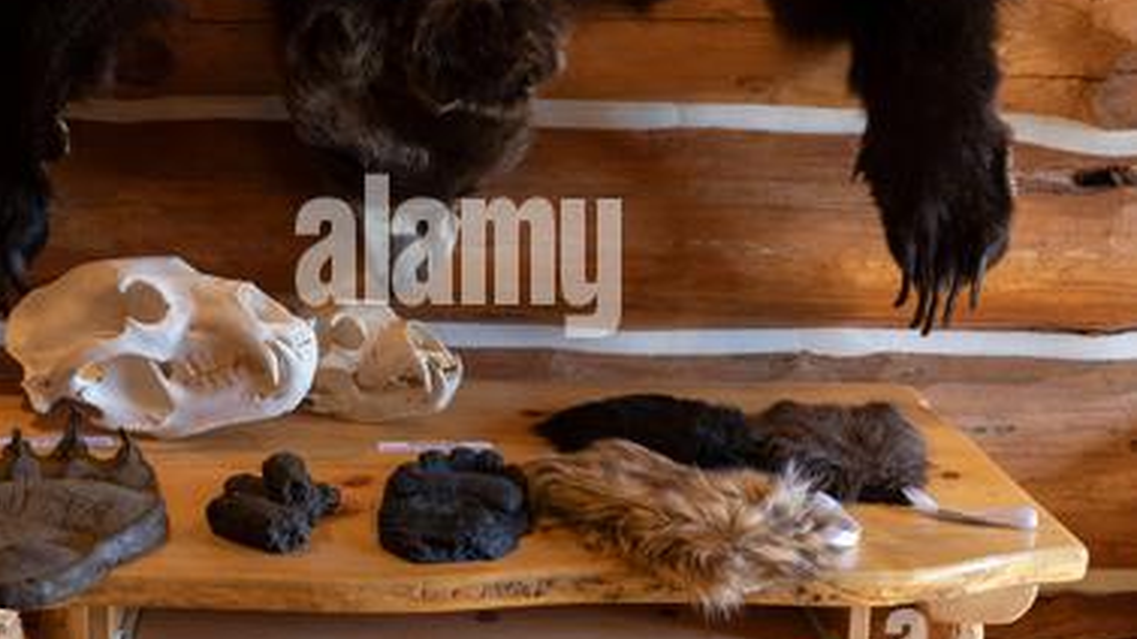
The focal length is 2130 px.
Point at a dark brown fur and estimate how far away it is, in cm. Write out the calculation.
Position in the image: (845, 450)
Endpoints: (755, 429), (927, 468)
Span in the image = sqrt((927 - 755)**2 + (468 - 429)**2) = 176 px
Real span ~ 17.8 cm
Depth = focal length * real span / span in the image = 2130 * 17.8 / 176 = 215.4 cm
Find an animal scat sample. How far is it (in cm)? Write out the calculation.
Position in the image: (453, 507)
Endpoints: (378, 519), (526, 498)
Span in the image = sqrt((526 - 378)**2 + (519 - 498)**2) = 149 px
Real span ~ 14.0 cm
Depth = focal length * real span / span in the image = 2130 * 14.0 / 149 = 200.1 cm
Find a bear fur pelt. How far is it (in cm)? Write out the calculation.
Position in the image: (695, 519)
Endpoints: (529, 483), (845, 553)
Span in the image = sqrt((845 - 529)**2 + (553 - 483)**2) = 324 px
Real span ~ 30.1 cm
Depth = focal length * real span / span in the image = 2130 * 30.1 / 324 = 197.9 cm
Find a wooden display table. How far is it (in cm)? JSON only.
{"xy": [475, 601], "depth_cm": 193.9}
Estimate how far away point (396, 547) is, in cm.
196.2
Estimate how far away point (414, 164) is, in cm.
219.5
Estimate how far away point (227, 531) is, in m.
1.981
